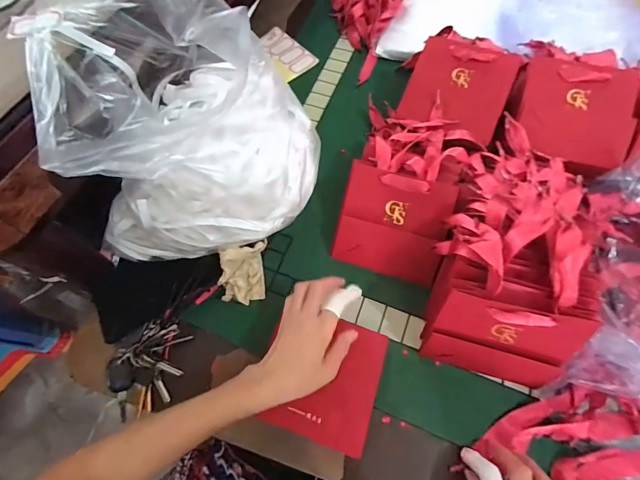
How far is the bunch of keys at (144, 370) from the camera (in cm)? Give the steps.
Opposite edges: (150, 322), (150, 412)
Actual size ≈ 11.4 cm
Size in the image = 412 - 322 = 90 px
Focal length ≈ 370 px
Depth = focal length · actual size / size in the image = 370 · 11.4 / 90 = 46.9 cm
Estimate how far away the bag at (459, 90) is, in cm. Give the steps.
Opposite edges: (458, 35), (422, 121)
Actual size ≈ 14.1 cm
Size in the image = √((458 - 422)² + (121 - 35)²) = 93 px
Depth = focal length · actual size / size in the image = 370 · 14.1 / 93 = 56.1 cm
